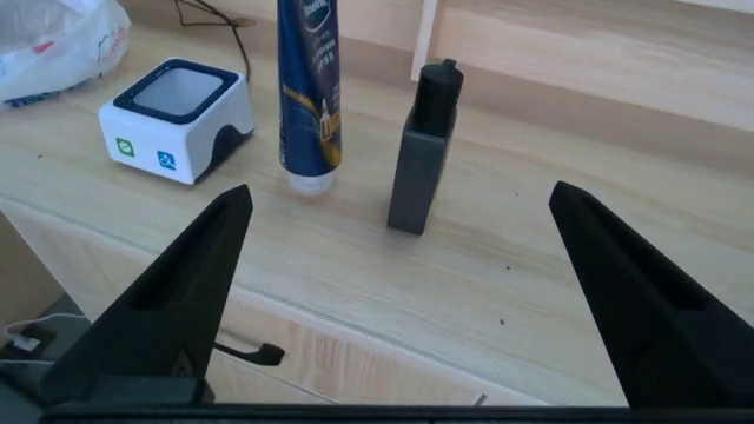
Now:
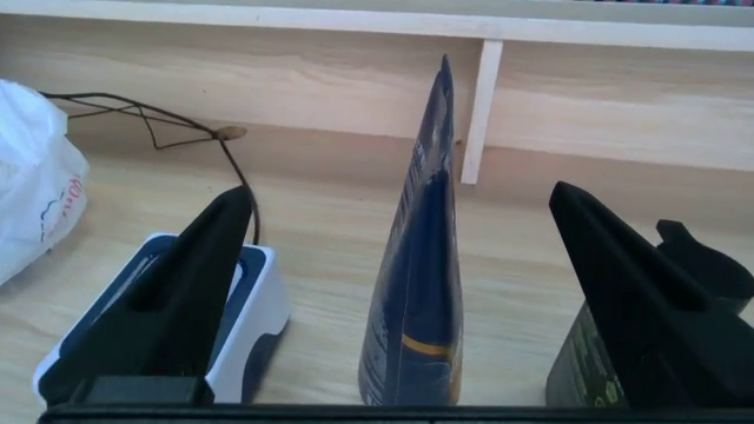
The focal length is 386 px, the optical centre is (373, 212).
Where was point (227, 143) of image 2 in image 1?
[238, 29]
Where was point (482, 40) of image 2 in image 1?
out of view
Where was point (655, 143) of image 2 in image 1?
[578, 73]
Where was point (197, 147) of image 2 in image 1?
[213, 29]
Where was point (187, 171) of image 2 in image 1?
[204, 43]
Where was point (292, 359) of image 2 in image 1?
[250, 154]
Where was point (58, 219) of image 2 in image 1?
[109, 51]
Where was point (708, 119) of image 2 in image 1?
[620, 57]
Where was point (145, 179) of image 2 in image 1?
[171, 44]
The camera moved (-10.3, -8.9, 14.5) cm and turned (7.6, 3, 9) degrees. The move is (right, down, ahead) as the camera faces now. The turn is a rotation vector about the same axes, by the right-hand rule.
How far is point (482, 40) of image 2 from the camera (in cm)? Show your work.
Match in image 1: out of view, so can't triangulate
Depth ≈ 36.1 cm
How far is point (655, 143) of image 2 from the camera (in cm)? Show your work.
Match in image 1: (578, 73)
Lens distortion: small
Without the rotation = (578, 73) rotated by (-7.6, -3, -9) degrees = (526, 104)
Parallax in x = 526 - 655 = -129 px
Pixels from centre = 526 - 373 = 153 px
Depth = (focal length * move right - pixels from centre * move ahead) / parallax = (386 * (-10.3) - 153 * 14.5) / (-129) = (-3975.8 - 2218.5) / (-129) = -6194.3 / (-129) = 48.0 cm
